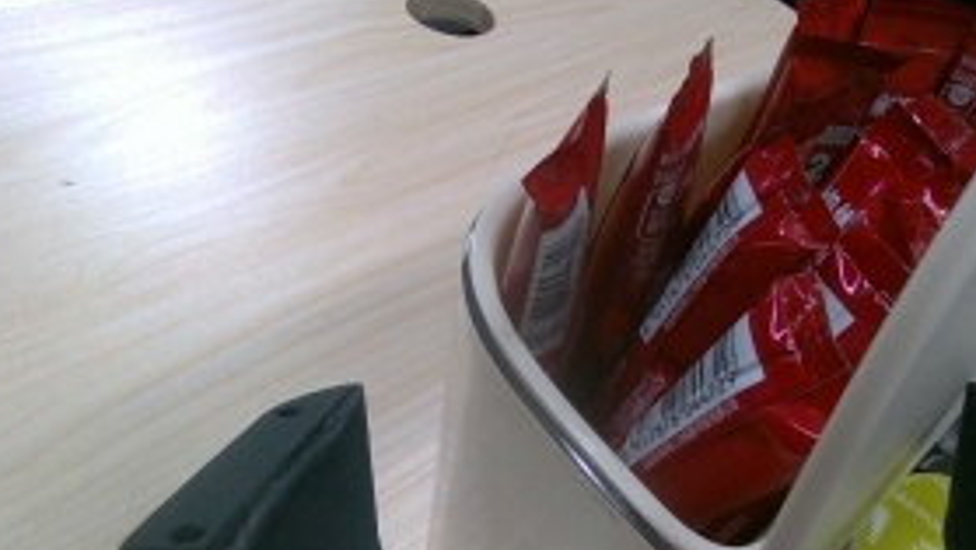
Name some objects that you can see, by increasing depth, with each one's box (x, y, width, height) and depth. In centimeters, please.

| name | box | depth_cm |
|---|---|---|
| red snack packet | [619, 270, 238, 273] | 10.9 |
| red snack packet | [500, 84, 109, 291] | 11.1 |
| red snack packet | [602, 140, 231, 301] | 11.8 |
| red snack packet | [815, 242, 84, 126] | 11.9 |
| red snack packet | [833, 217, 80, 91] | 12.3 |
| red snack packet | [567, 42, 147, 357] | 13.2 |
| red snack packet | [770, 46, 129, 140] | 16.0 |

